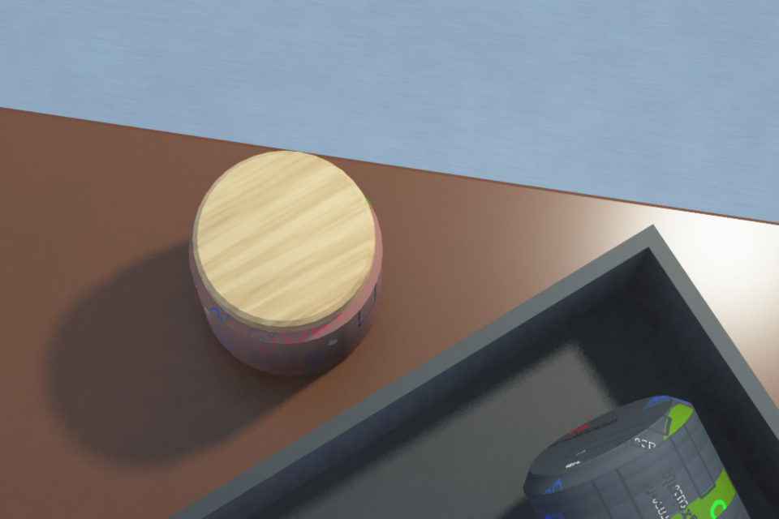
1. Is pixel 632,57 further away from the camera than pixel 286,475? Answer yes or no.
yes
2. Is the jar @ 287,262 further away from the camera than pixel 652,74? Answer yes or no.
no
3. Is pixel 644,517 further away from the camera than pixel 24,149? Answer yes or no.
no
4. So how far away from us is pixel 449,254 in this picture?
~86.0 cm
5. I'd like the distance from the camera to pixel 696,326.
~78.4 cm
